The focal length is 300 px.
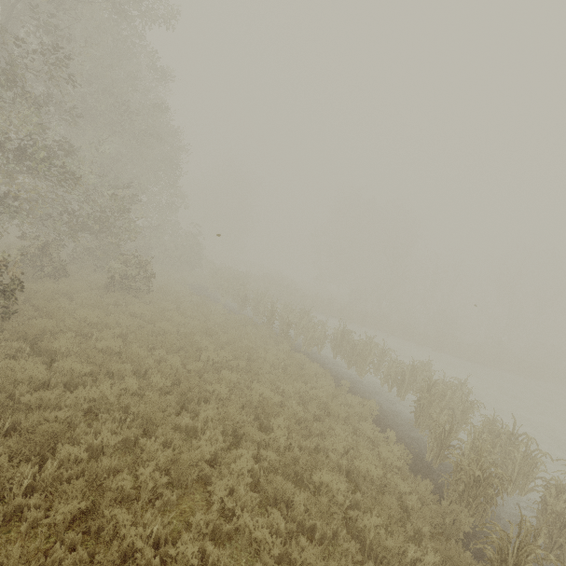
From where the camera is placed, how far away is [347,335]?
1549 centimetres

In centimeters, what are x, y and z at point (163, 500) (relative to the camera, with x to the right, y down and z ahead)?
(-193, 352, 493)

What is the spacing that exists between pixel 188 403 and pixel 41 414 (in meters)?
3.09

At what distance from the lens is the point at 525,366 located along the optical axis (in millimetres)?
28625

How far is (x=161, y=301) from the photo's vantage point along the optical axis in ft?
51.0

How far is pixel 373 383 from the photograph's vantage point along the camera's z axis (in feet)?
46.9

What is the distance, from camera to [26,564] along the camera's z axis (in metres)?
3.41

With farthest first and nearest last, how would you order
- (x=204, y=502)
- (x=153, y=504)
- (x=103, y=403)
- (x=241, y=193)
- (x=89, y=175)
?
(x=241, y=193)
(x=89, y=175)
(x=103, y=403)
(x=204, y=502)
(x=153, y=504)

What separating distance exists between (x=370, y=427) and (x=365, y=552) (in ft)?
14.2

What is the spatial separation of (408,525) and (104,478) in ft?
18.5

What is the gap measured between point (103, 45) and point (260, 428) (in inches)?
710

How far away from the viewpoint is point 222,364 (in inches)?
414

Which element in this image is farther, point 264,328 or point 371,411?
point 264,328

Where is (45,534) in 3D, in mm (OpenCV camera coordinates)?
(-3208, 3394, 4125)

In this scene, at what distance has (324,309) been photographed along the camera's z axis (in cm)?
3132

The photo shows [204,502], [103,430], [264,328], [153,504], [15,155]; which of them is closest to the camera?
[153,504]

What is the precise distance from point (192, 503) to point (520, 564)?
526 cm

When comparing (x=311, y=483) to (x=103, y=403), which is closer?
(x=311, y=483)

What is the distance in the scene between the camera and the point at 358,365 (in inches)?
575

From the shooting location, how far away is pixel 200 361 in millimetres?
10339

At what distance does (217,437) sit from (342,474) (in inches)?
118

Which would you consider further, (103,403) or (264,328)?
(264,328)
